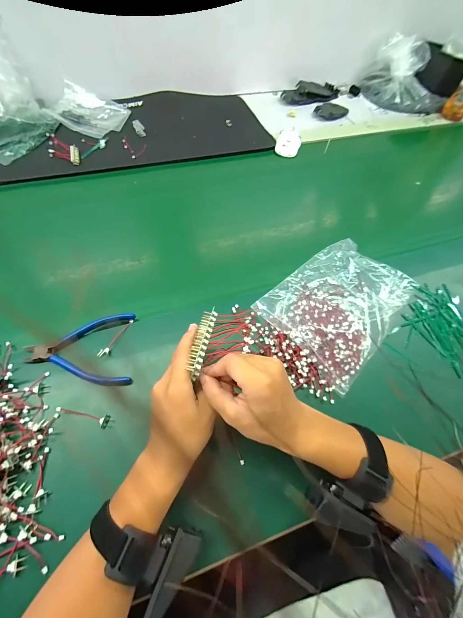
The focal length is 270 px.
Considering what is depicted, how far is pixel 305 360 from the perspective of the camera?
1.217 ft

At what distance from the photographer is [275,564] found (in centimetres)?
42.0

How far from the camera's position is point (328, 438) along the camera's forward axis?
269 mm

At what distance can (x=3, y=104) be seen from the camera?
0.579 meters

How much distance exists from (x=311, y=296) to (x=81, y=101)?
776mm

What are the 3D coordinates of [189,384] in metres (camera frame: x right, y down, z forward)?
(-0.043, 0.076, 0.276)

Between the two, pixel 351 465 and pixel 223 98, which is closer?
pixel 351 465

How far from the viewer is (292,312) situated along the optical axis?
416mm

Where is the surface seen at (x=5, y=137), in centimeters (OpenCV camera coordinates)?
(-49.5, -37.5, 59.7)

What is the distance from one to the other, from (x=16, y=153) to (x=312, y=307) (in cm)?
70.7

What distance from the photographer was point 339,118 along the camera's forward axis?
0.779 m

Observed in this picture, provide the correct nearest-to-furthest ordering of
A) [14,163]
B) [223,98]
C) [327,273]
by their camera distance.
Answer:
1. [327,273]
2. [14,163]
3. [223,98]

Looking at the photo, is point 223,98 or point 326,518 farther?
point 223,98

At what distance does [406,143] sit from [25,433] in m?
1.242

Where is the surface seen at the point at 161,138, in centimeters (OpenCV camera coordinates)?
(-17.0, -41.3, 66.1)

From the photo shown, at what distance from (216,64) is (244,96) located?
0.183m

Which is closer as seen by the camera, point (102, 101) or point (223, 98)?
point (102, 101)

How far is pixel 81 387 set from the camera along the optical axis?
348 millimetres

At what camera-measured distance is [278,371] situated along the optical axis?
262 mm

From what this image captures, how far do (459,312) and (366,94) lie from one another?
791mm

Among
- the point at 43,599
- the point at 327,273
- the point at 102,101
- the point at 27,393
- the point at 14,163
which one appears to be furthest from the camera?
the point at 102,101

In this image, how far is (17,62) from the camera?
639 millimetres

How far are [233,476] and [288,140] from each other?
72.3cm
